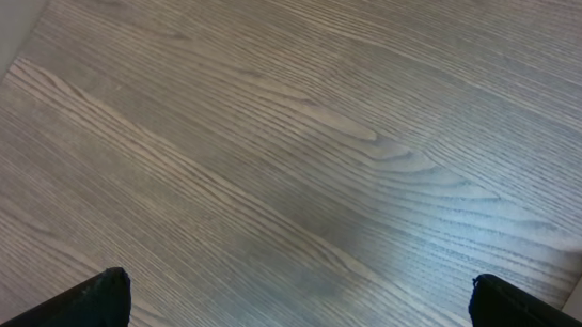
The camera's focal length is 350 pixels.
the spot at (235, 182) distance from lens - 387 millimetres
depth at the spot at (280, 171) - 377 millimetres
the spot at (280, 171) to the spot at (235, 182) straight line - 52 millimetres
